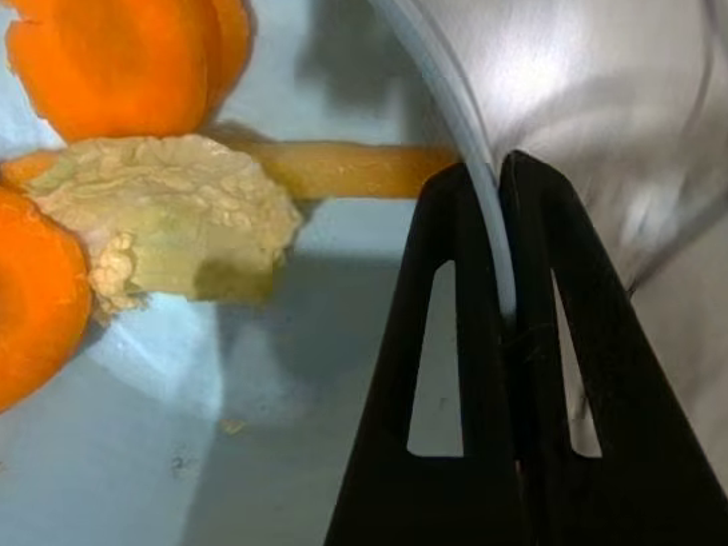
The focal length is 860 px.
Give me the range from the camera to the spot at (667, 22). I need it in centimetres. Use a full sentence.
The spot at (667, 22) has a depth from the camera of 58.4 centimetres.

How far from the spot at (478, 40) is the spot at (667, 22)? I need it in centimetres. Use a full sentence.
Measured point to point, the spot at (667, 22) and the spot at (478, 40) are 13.9 centimetres apart.

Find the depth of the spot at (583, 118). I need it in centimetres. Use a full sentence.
The distance between the lens and the spot at (583, 118) is 58.7 centimetres.

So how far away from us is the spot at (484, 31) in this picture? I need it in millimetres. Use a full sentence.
The spot at (484, 31) lies at roughly 567 millimetres from the camera.

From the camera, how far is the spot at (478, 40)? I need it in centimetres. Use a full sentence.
The range from the camera to the spot at (478, 40) is 56.7 centimetres.

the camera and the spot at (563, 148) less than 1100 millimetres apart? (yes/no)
yes

